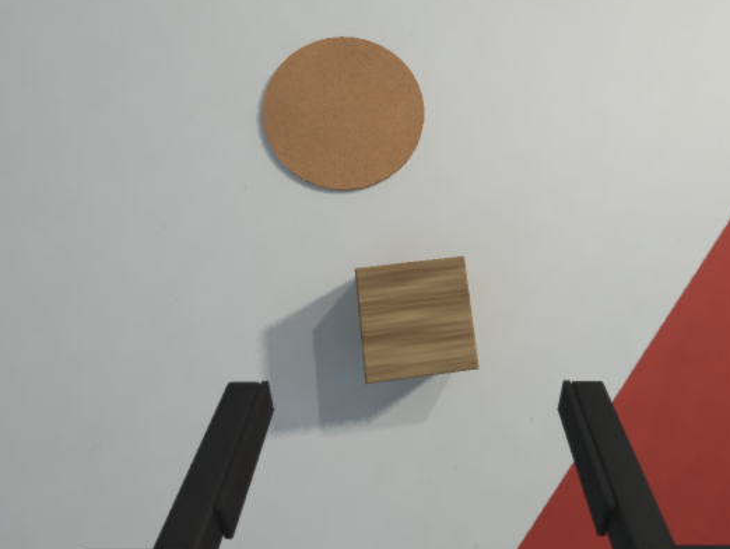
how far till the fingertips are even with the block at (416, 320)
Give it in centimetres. Roughly 9.4 centimetres
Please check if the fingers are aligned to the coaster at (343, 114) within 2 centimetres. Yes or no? No
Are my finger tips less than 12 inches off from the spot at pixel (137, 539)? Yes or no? Yes
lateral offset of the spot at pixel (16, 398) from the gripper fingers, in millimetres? 227 millimetres to the left
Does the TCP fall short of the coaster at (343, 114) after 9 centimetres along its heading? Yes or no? Yes
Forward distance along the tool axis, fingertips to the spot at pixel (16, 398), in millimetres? Roughly 100 millimetres
